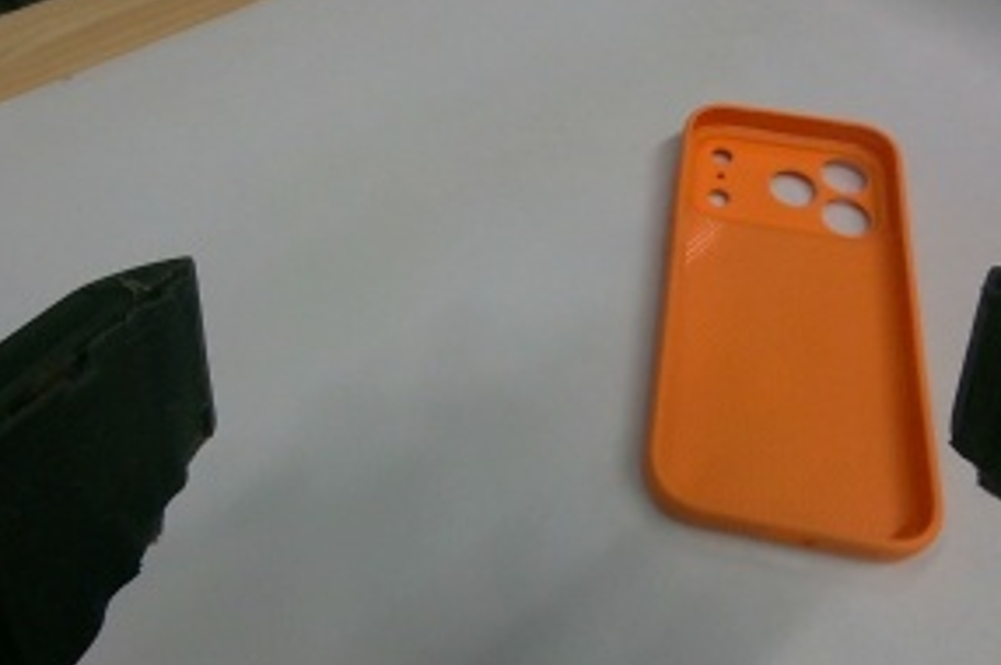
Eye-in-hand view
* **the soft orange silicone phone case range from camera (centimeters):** 21
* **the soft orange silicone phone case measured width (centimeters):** 8
